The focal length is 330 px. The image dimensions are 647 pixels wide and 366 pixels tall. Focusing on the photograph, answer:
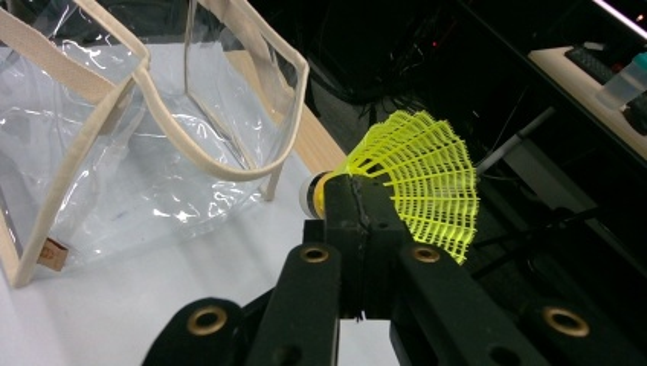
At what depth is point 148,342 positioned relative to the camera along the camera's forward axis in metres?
0.280

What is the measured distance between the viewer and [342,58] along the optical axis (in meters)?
1.696

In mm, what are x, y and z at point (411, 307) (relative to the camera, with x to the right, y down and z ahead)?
(18, 25, 66)

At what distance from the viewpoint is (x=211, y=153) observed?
41.8cm

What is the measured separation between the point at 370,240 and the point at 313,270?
0.060 ft

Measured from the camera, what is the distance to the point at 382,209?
0.093 metres

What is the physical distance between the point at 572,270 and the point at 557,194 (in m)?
0.539

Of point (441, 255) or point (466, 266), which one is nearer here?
point (441, 255)

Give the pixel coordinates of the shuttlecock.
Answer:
(415, 179)

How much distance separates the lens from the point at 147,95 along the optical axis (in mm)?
191

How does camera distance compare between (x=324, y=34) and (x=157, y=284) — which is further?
(x=324, y=34)

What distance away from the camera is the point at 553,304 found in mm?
59

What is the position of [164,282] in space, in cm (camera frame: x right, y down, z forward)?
(-14.9, 9.4, 31.1)

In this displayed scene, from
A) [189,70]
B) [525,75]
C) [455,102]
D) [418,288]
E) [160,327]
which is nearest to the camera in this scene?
[418,288]

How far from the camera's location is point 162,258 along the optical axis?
0.323m

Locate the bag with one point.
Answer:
(130, 153)

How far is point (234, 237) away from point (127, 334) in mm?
130

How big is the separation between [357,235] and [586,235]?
48.58 inches

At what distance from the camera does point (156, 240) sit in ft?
1.087
